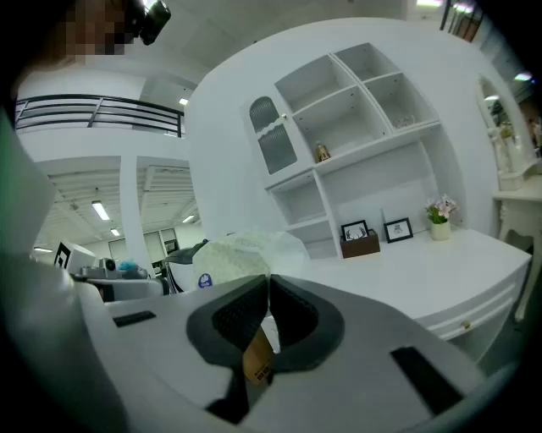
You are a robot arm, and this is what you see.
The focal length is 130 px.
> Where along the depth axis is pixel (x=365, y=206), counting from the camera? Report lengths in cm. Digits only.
67.8
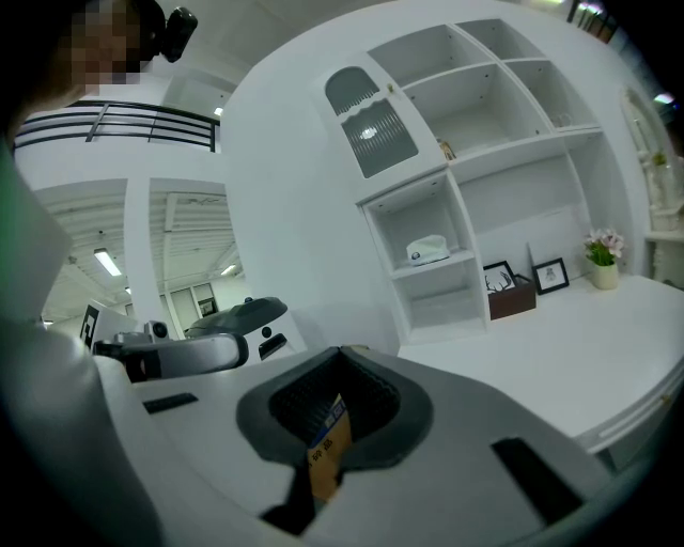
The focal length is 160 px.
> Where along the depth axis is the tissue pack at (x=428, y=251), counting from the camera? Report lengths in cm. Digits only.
45.2
